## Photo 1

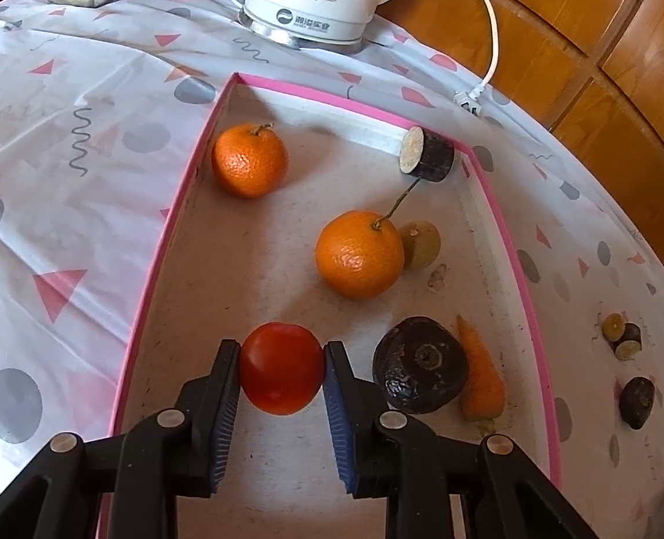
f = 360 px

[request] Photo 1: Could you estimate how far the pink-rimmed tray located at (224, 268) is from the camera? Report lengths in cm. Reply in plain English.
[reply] Its depth is about 15.4 cm.
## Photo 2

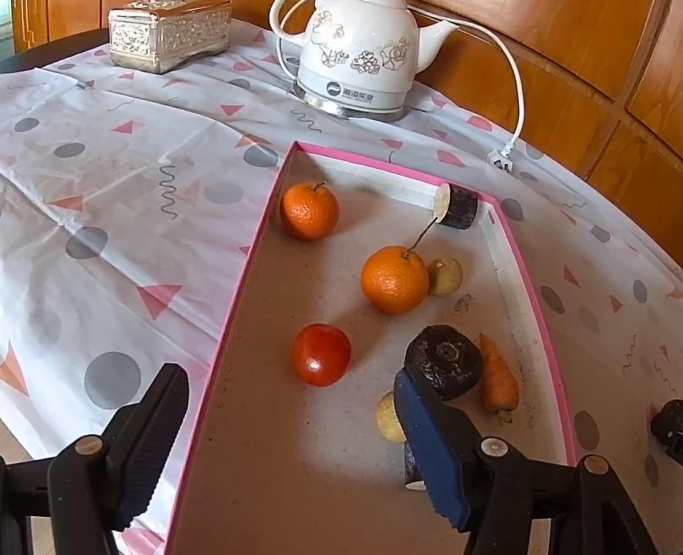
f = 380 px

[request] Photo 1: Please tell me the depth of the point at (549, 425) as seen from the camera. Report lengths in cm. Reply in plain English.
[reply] Around 14.4 cm.
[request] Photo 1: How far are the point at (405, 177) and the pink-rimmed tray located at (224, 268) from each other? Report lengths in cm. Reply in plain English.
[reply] Around 14.9 cm.
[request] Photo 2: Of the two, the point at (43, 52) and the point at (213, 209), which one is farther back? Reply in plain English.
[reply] The point at (43, 52) is the farther one.
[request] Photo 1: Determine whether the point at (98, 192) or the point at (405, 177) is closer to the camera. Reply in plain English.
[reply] I'd say the point at (98, 192).
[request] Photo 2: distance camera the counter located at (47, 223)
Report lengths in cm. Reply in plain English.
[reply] It's roughly 20.1 cm from the lens.
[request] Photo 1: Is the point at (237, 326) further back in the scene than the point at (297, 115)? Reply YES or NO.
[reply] NO.
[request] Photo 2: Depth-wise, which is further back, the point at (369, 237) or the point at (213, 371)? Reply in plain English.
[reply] The point at (369, 237) is further away.
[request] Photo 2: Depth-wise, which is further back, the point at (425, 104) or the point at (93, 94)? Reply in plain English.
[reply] Looks like the point at (425, 104).
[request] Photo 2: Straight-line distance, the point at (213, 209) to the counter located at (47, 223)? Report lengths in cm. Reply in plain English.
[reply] Approximately 12.4 cm.
